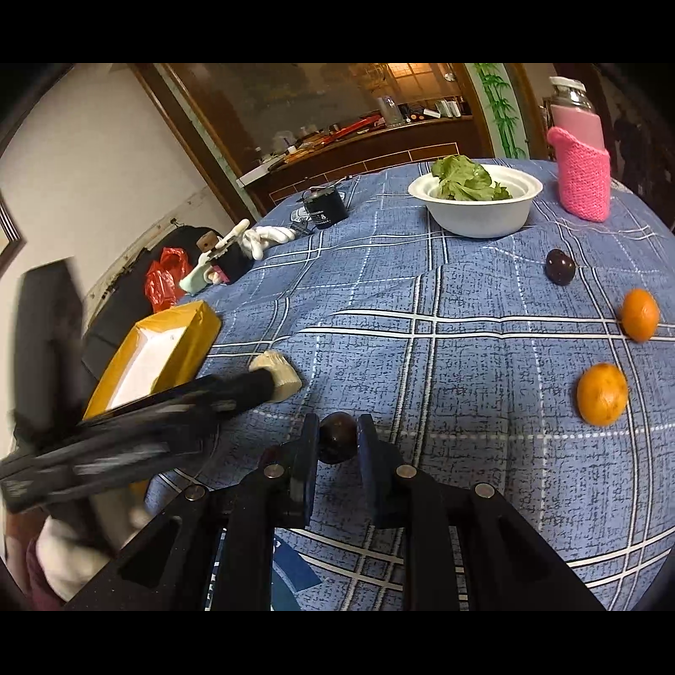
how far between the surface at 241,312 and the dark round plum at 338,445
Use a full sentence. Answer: The surface at 241,312 and the dark round plum at 338,445 sit about 23.2 cm from each other.
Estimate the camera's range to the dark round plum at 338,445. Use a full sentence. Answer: The depth at the dark round plum at 338,445 is 11.4 cm.
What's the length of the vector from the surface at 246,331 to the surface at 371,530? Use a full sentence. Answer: Taking depth into account, the surface at 246,331 and the surface at 371,530 are 23.2 cm apart.
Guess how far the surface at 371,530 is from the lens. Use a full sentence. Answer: The z-distance from the camera to the surface at 371,530 is 11.0 cm.
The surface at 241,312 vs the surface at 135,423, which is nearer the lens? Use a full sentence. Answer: For the surface at 241,312 versus the surface at 135,423, closer to the camera is the surface at 135,423.
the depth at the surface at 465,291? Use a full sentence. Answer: Measured from the camera, the surface at 465,291 is 17.4 cm away.
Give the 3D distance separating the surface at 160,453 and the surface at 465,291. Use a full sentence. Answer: From the surface at 160,453 to the surface at 465,291 it is 21.0 cm.
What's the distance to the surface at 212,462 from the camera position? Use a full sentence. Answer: Judging by eye, the surface at 212,462 is 17.5 cm from the camera.
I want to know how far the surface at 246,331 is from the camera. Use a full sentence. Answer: The distance from the camera to the surface at 246,331 is 27.4 cm.
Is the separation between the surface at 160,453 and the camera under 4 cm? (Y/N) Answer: N
